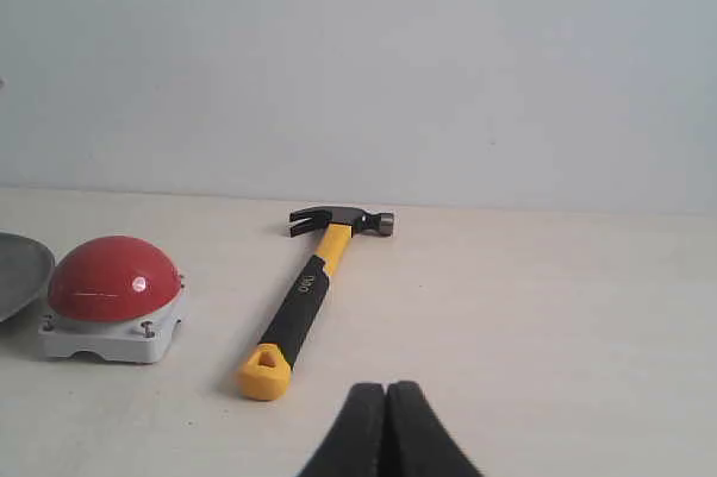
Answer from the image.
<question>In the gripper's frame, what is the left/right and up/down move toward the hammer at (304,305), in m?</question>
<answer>Move 0.055 m left and 0.113 m down.</answer>
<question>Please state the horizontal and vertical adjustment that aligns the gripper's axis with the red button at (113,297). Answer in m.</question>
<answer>You'd move 0.170 m left and 0.082 m down.</answer>
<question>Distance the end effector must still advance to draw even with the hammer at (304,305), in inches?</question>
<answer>That'd be 12.0 in.</answer>
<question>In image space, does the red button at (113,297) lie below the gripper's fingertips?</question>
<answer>No.</answer>
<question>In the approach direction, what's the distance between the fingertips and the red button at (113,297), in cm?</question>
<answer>25.0 cm.</answer>
